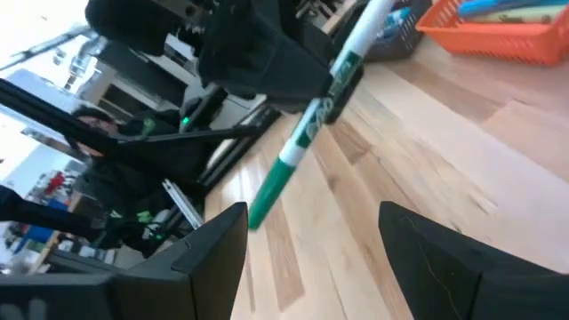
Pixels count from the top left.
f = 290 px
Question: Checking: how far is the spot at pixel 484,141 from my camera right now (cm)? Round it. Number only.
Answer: 27

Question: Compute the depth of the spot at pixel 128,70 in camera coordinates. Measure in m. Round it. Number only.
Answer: 3.60

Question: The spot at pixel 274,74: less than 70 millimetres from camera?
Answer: no

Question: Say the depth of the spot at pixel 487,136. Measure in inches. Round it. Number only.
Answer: 11

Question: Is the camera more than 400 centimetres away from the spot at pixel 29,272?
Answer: no

